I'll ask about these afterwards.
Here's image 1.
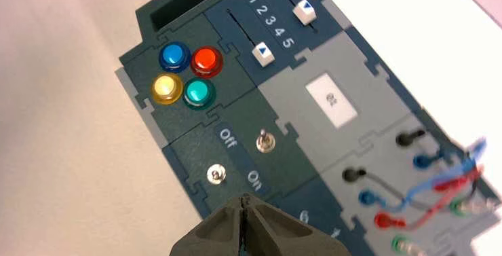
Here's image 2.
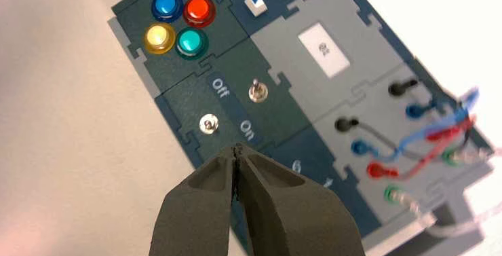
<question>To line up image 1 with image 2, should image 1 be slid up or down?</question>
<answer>up</answer>
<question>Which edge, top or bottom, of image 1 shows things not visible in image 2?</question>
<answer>top</answer>
